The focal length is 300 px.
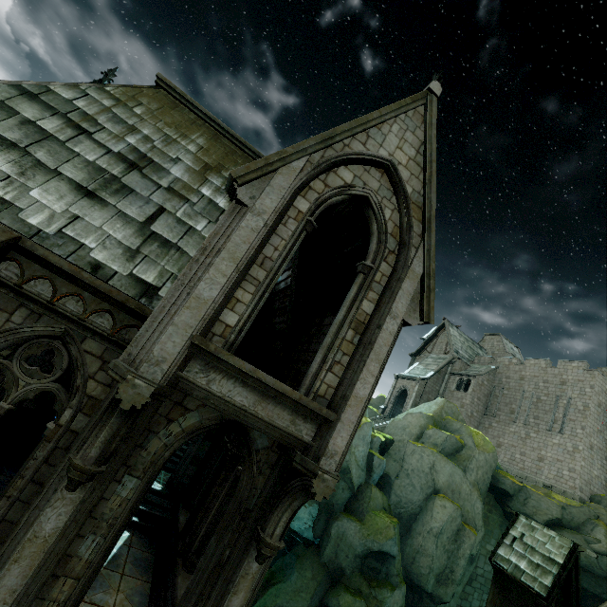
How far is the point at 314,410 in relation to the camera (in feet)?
19.4

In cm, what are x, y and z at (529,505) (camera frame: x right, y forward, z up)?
(1628, 2184, -1451)

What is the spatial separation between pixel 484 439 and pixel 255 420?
82.0 ft

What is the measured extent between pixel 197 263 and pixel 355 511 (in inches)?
865

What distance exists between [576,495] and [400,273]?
2952 cm

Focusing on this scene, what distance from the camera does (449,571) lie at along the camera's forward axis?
63.6 feet

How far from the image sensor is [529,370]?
33.0 m

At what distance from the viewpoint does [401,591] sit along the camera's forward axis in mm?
18188

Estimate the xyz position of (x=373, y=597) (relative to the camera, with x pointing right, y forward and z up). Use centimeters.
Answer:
(408, 1778, -1720)

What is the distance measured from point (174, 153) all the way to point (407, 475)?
83.3 ft

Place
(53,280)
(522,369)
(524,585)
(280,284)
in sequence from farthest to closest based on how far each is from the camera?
(522,369)
(280,284)
(524,585)
(53,280)

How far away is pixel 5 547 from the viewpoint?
16.1ft

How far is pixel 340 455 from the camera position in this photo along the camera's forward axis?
597cm

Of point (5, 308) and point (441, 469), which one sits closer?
point (5, 308)

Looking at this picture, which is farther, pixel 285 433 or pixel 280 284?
pixel 280 284

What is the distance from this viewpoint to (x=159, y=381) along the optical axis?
4.98m

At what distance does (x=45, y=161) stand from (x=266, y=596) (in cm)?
2479

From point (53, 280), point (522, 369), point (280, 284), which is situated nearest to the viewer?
point (53, 280)

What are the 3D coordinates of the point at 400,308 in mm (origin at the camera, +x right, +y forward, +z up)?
(2210, 6898, -119)

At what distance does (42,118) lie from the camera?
21.6 ft

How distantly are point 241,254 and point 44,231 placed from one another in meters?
3.60

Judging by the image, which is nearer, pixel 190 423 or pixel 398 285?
pixel 190 423

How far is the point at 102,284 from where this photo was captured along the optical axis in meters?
5.54
